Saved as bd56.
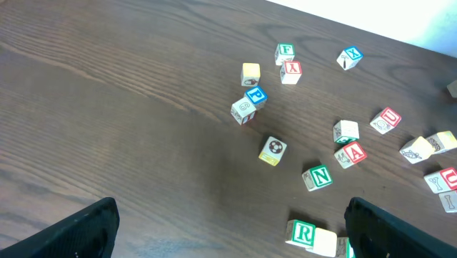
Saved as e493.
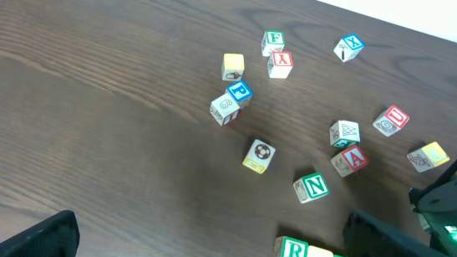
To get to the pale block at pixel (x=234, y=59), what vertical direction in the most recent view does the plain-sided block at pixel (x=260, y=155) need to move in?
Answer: up
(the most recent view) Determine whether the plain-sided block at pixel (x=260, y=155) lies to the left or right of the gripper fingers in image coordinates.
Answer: right
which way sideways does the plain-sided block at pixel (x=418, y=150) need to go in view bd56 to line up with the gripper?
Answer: left
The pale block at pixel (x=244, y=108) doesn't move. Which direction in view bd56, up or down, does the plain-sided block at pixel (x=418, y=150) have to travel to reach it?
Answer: up
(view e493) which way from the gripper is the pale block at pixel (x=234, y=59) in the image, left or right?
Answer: right
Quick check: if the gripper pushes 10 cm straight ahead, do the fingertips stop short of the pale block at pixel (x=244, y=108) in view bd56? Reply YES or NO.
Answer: YES
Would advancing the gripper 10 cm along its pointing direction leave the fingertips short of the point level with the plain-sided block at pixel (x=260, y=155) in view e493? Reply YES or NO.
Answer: YES
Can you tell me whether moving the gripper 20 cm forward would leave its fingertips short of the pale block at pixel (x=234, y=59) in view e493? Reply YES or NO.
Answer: YES
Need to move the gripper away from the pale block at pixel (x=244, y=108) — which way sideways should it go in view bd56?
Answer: left
